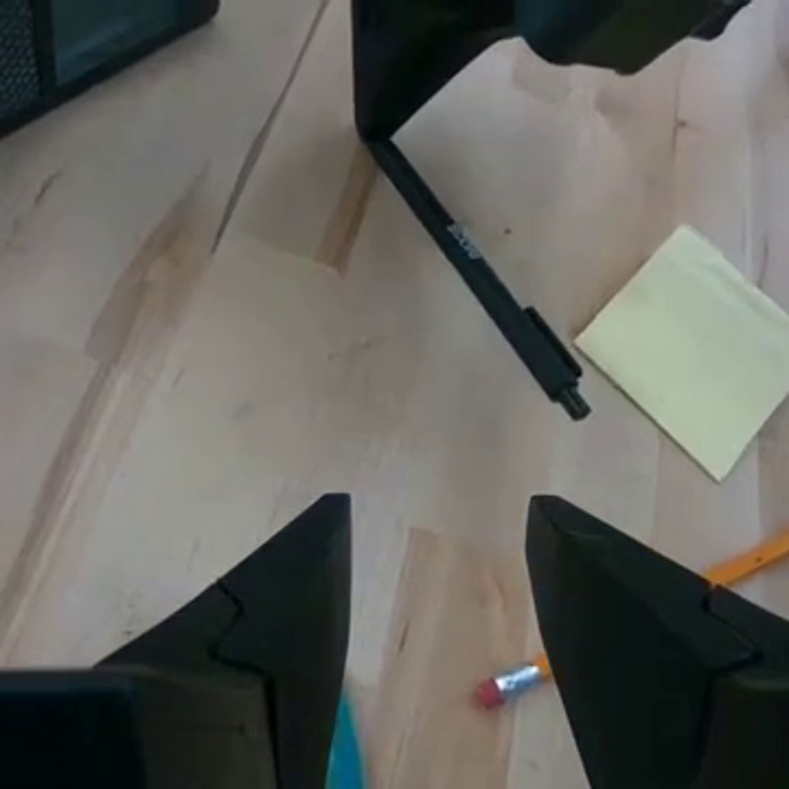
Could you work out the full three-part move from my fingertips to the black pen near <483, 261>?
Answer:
Right by 0.029 metres, up by 0.013 metres, forward by 0.176 metres
